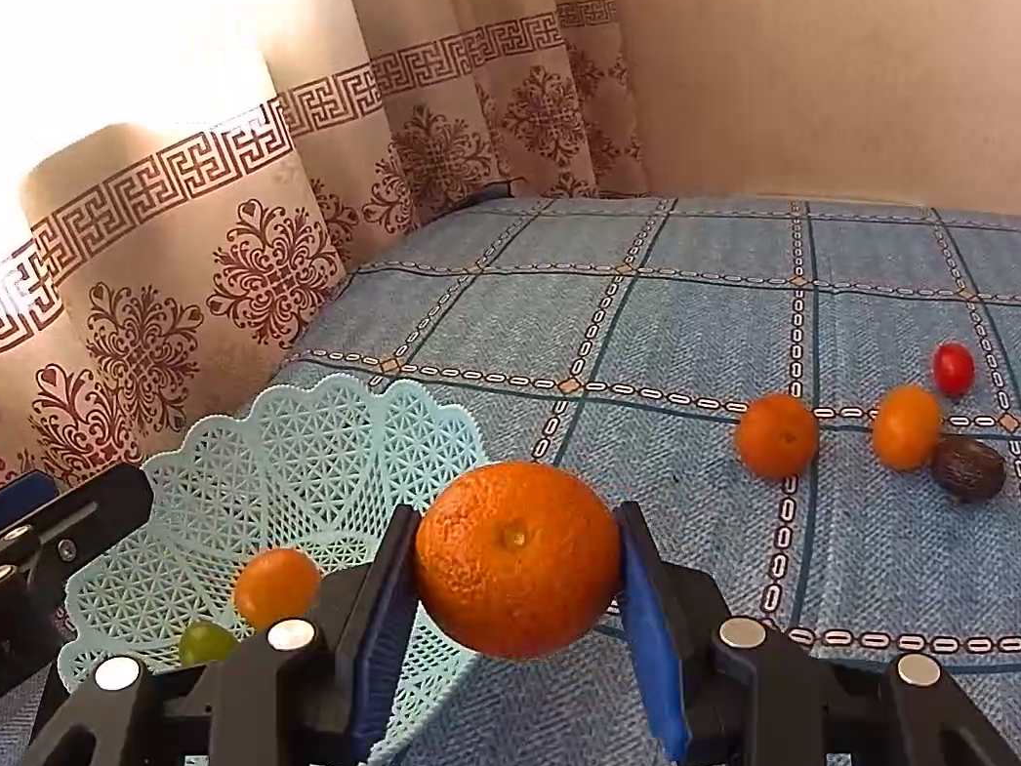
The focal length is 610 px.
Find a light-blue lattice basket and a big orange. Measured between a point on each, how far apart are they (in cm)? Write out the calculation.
Light-blue lattice basket: pixel (318, 464), depth: about 29.7 cm
Big orange: pixel (513, 548), depth: about 9.6 cm
Gap in the image plane: about 10.3 cm
Depth gap = 29.7 - 9.6 = 20.1 cm
Distance = sqrt(gap in the image plane^2 + depth gap^2) = sqrt(10.3^2 + 20.1^2) = 22.6 cm
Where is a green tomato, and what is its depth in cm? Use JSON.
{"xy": [205, 641], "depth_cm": 21.1}
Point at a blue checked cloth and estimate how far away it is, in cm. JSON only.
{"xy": [622, 298], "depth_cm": 39.5}
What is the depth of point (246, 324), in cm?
48.2
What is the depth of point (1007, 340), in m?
0.277
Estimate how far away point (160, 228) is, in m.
0.422
